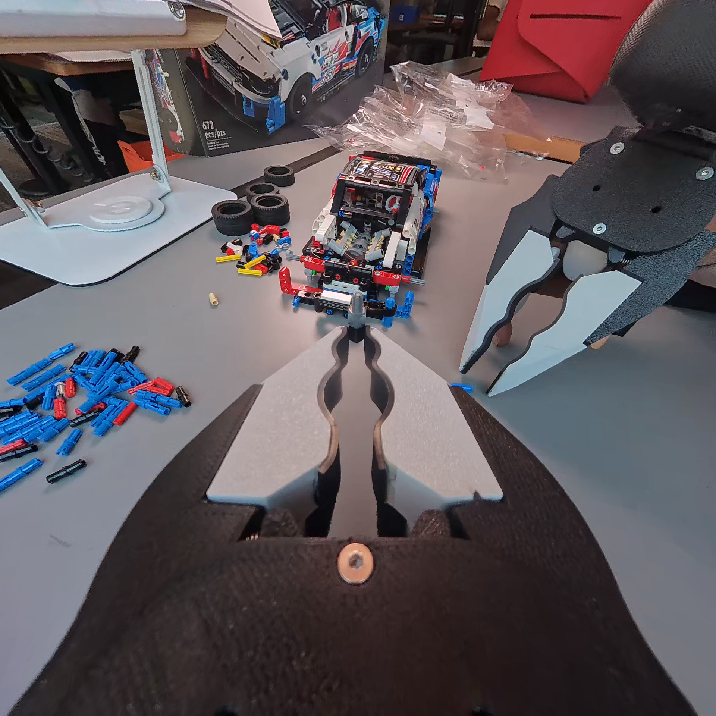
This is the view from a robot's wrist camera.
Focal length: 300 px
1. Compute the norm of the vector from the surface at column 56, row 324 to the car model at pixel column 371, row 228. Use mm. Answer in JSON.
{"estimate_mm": 278}
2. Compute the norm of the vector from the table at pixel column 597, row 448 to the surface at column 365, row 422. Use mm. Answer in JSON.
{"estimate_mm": 152}
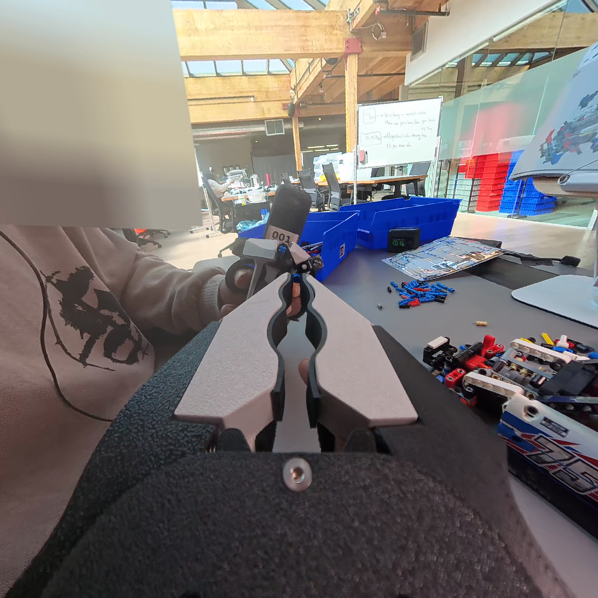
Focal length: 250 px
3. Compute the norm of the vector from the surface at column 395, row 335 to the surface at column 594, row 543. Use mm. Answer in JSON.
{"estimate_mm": 217}
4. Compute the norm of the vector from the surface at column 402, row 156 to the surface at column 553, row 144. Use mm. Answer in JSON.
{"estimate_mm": 2989}
